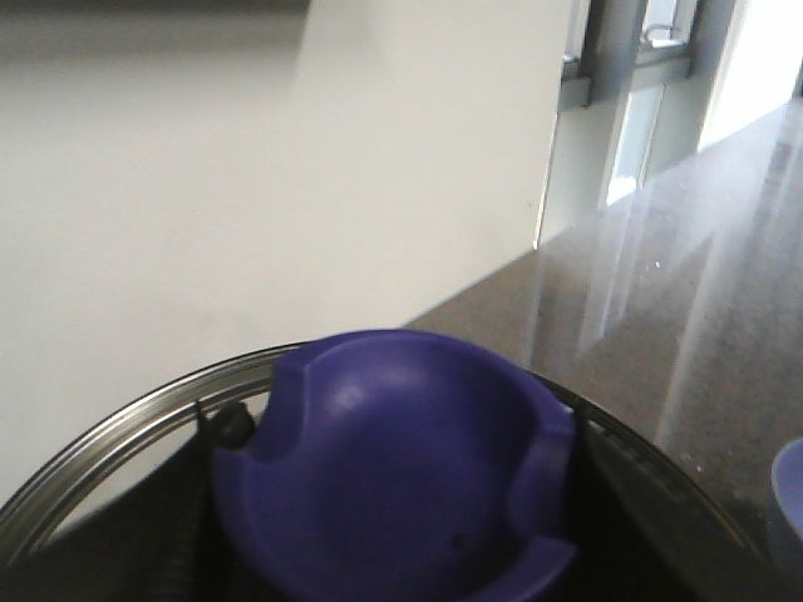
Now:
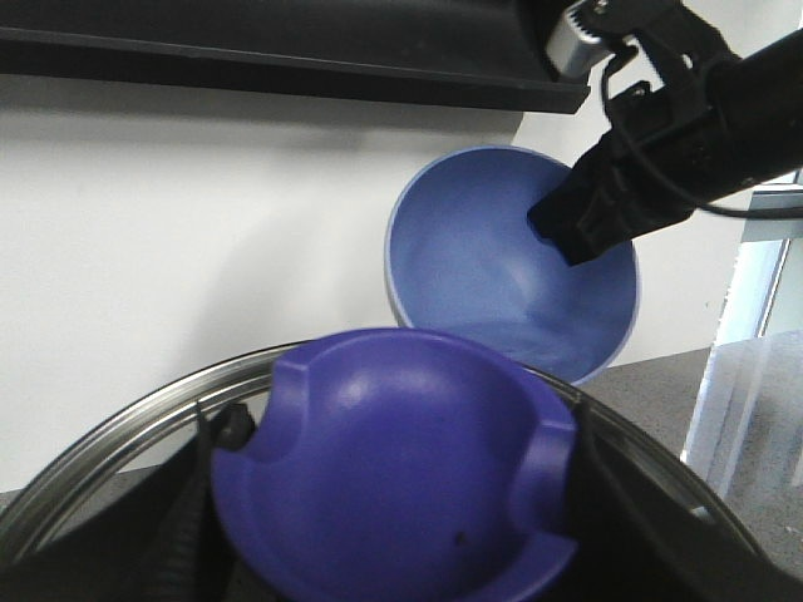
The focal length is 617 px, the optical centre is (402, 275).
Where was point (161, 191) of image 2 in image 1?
out of view
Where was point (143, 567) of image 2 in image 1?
on the gripper
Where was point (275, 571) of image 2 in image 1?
on the gripper
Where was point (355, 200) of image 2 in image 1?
[81, 147]
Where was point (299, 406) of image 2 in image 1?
moved
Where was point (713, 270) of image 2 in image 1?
[533, 167]
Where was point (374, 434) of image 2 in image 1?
moved
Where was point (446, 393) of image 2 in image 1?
moved
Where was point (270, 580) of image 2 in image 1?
on the gripper
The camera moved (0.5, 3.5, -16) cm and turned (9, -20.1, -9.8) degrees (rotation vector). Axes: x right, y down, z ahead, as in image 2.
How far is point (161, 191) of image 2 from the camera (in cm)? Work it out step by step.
In image 1: out of view, so can't triangulate
Depth by eye: about 44.1 cm
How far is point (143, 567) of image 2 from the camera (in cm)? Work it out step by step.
In image 1: it moves with the camera, so can't triangulate
Depth by eye: about 7.7 cm
